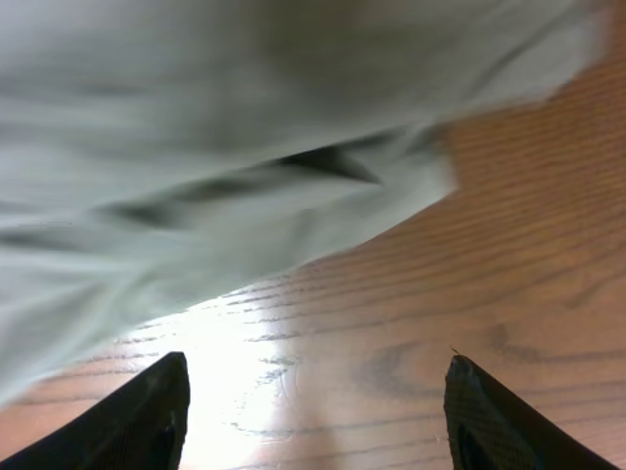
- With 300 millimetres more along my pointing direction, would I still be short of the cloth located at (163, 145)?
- No.
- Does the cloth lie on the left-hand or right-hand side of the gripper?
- Left.
